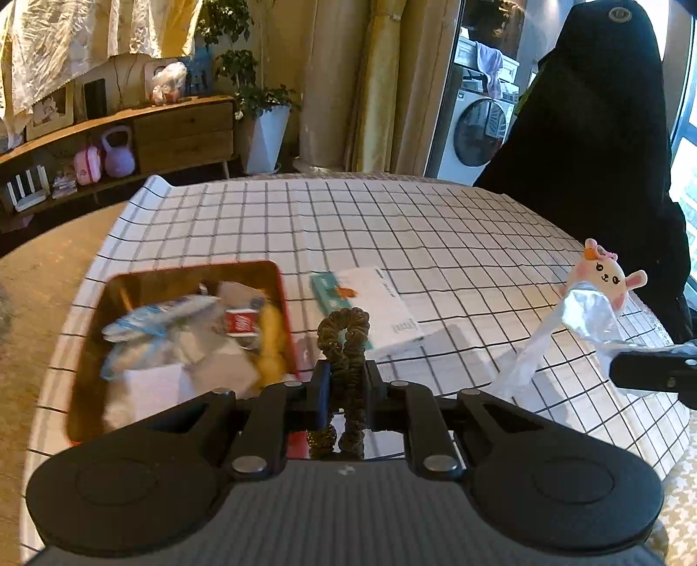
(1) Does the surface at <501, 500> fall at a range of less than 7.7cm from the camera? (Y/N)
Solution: Y
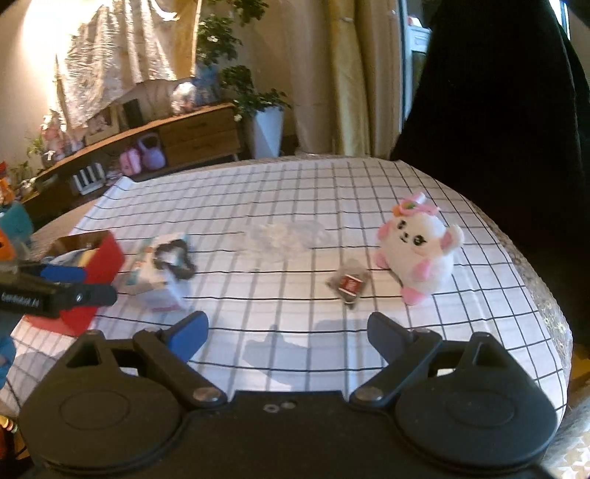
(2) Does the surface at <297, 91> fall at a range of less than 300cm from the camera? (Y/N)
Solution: Y
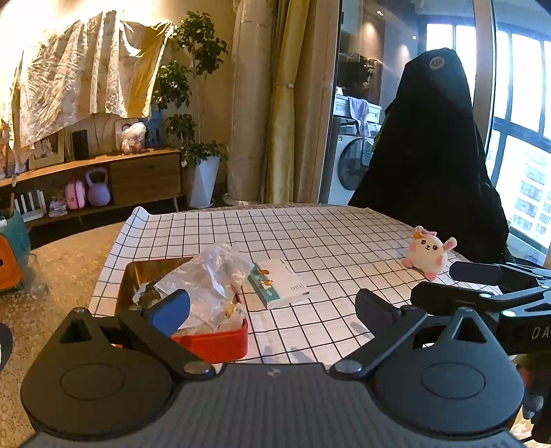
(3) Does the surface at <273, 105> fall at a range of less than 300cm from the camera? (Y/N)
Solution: Y
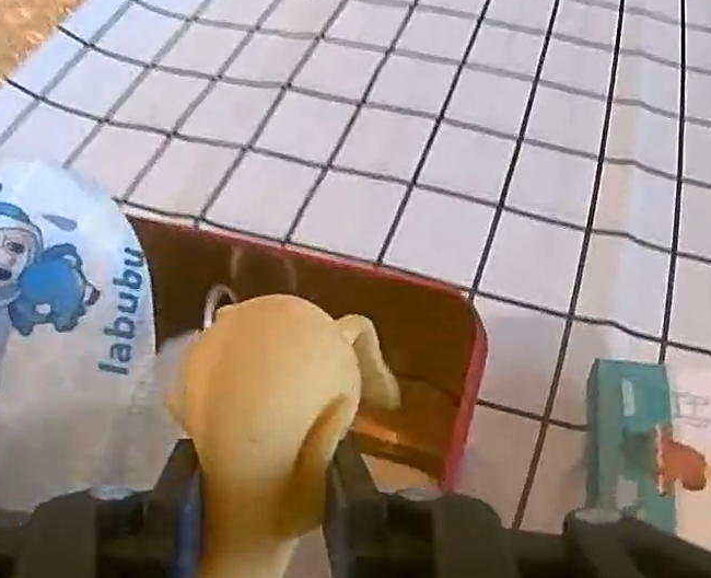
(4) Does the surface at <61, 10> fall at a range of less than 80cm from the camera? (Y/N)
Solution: Y
